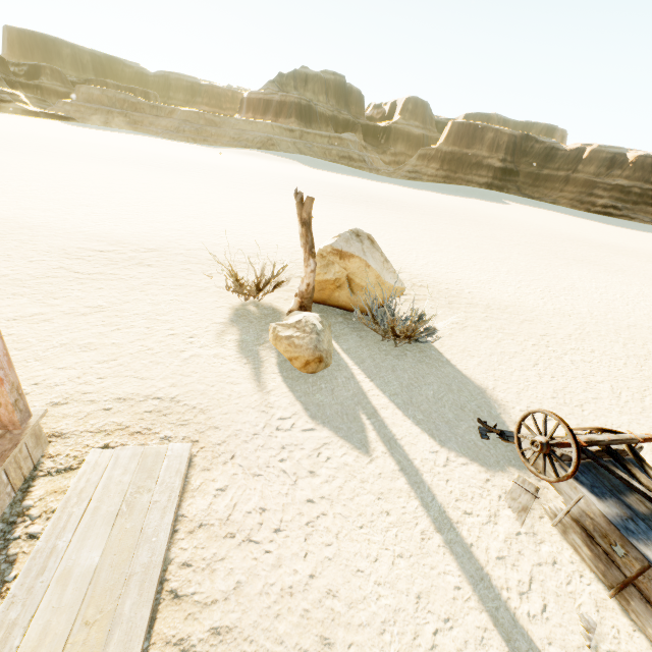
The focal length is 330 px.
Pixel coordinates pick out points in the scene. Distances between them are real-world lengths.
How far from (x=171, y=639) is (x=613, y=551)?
3.62m

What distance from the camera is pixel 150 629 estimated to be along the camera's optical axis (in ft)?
7.25

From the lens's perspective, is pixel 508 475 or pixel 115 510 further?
pixel 508 475

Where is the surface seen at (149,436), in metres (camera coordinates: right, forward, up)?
(-1.94, 3.58, -1.21)

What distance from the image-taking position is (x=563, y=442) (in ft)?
10.9

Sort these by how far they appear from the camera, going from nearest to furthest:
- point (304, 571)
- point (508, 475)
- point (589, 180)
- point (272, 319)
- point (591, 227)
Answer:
point (304, 571) → point (508, 475) → point (272, 319) → point (591, 227) → point (589, 180)

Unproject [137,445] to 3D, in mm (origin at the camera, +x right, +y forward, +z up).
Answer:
(-2001, 3451, -1267)

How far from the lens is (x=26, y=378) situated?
4.06 m

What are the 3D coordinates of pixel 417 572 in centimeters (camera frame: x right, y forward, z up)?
(78, 278, -210)

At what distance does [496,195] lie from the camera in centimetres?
6831

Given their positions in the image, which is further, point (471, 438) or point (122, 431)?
point (471, 438)

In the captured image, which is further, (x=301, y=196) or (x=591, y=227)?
(x=591, y=227)

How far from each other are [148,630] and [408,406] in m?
3.56

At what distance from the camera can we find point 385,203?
29484mm

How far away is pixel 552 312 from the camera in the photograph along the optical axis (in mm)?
9453

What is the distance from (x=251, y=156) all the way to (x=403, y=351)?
2978 inches

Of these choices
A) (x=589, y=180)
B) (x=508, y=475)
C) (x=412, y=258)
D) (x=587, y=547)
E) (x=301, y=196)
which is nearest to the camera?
(x=587, y=547)

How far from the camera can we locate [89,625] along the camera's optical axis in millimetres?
2152

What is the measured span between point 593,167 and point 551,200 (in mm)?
9718

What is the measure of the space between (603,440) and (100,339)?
262 inches

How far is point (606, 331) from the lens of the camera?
8.71 m

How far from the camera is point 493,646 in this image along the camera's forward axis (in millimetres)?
2412

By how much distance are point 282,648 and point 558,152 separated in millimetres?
100955
